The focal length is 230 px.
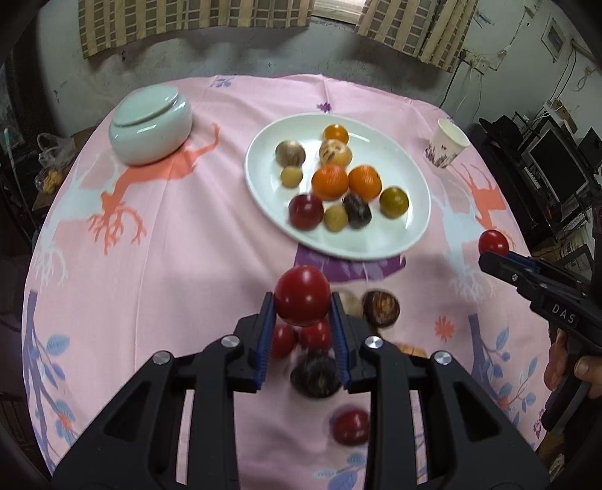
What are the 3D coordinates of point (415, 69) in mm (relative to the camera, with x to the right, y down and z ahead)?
(524, -782, 749)

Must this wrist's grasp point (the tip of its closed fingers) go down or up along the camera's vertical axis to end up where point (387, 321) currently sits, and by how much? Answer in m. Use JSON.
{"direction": "down", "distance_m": 0.047}

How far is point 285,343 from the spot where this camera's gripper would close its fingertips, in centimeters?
8.0

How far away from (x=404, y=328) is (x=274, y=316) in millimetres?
187

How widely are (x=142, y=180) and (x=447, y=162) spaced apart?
506 millimetres

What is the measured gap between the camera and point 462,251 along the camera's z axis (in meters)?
0.292

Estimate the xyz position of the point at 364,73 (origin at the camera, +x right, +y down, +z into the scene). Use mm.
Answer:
(282, -733, 802)

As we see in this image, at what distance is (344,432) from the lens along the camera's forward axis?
0.485ft

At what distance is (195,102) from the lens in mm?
345

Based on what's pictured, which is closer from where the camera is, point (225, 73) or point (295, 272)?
point (295, 272)

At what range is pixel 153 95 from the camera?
9.17 inches

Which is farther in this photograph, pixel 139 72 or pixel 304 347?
pixel 139 72

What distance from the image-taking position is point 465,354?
0.719ft

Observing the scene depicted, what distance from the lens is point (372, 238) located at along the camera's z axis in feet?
0.887

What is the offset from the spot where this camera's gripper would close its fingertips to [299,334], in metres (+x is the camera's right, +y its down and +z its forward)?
(-0.001, 0.055, 0.078)

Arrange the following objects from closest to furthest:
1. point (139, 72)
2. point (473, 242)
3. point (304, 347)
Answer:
point (304, 347), point (473, 242), point (139, 72)

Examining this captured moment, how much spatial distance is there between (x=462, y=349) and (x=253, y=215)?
1.051ft

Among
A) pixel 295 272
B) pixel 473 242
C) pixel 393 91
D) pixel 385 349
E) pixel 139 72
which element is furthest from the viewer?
pixel 393 91

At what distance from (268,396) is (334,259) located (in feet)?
0.526

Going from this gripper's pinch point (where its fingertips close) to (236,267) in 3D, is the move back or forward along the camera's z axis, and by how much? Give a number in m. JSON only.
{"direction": "forward", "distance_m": 0.098}

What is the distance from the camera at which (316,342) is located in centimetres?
18.9

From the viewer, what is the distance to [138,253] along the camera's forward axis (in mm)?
213

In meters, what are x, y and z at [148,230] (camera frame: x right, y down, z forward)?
(-0.179, -0.011, 0.228)

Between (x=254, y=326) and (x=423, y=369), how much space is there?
0.221ft

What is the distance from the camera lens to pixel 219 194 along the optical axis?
0.263 metres

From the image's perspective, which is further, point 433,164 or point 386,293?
point 433,164

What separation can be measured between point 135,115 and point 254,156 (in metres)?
0.182
